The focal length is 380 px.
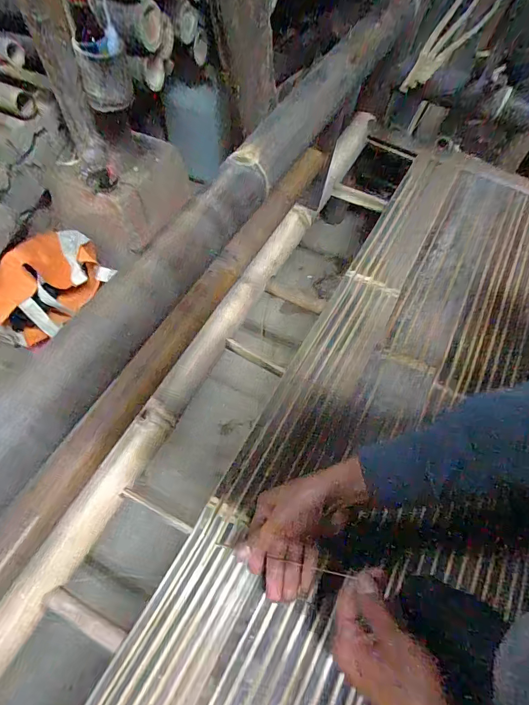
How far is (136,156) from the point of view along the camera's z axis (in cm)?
91.3

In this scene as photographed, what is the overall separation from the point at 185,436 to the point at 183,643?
0.439 m

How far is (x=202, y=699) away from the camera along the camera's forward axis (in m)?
0.402

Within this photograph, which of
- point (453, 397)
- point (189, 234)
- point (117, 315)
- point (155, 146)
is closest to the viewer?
point (117, 315)

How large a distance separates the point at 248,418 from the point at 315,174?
0.510m

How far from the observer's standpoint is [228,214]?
426 mm

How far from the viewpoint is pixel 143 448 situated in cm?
52.6

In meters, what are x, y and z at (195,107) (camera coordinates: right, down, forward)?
(-0.188, -0.661, 1.050)

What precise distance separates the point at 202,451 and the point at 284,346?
32.3cm

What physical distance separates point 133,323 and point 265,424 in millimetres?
267

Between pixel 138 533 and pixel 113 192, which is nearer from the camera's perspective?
pixel 138 533

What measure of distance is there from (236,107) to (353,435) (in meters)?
0.842

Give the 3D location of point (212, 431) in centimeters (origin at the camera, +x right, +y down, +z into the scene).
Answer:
(-11.7, 17.8, 84.9)

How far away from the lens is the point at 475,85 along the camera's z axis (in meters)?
0.784

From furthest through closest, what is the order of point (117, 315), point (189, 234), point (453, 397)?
1. point (453, 397)
2. point (189, 234)
3. point (117, 315)

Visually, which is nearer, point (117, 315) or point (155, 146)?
point (117, 315)

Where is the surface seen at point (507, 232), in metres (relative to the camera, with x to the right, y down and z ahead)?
(0.470, -0.230, 0.765)

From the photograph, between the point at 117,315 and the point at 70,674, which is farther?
the point at 70,674

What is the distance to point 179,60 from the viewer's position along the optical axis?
913mm

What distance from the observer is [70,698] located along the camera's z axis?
64.2 cm

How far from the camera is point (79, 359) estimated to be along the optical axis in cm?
31.0

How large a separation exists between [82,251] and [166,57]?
0.472m

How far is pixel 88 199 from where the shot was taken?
0.867m
